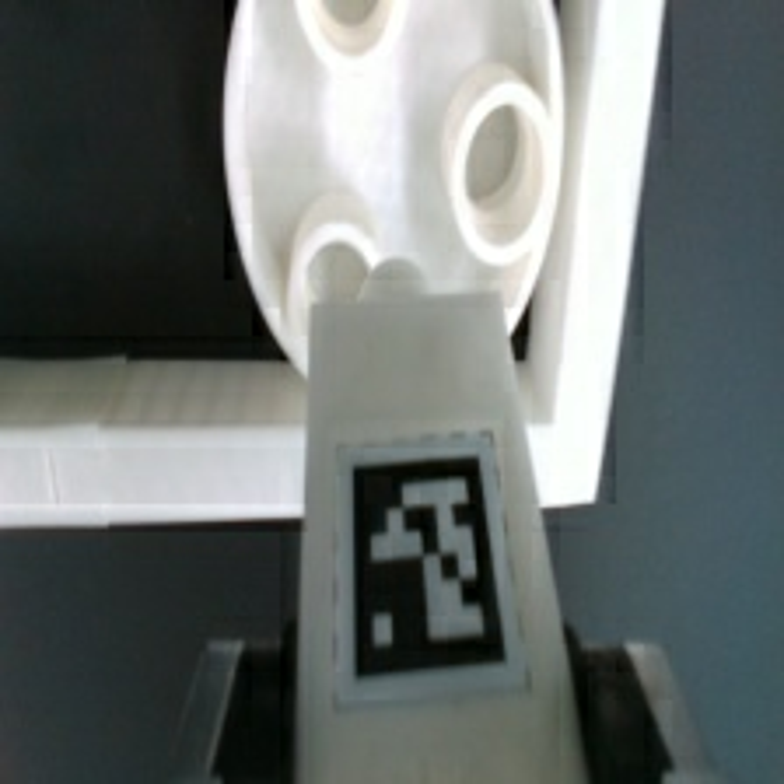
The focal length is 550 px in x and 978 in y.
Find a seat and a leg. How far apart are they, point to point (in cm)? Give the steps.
Seat: at (379, 141), depth ≈ 18.6 cm
Leg: at (533, 173), depth ≈ 18.1 cm
Offset across the image ≈ 5.1 cm
Depth offset = 18.6 − 18.1 = 0.5 cm
Total distance = √(offset across the image² + depth offset²) = √(5.1² + 0.5²) = 5.1 cm
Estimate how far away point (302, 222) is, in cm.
18.7
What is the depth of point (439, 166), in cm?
19.0
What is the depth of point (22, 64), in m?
0.17
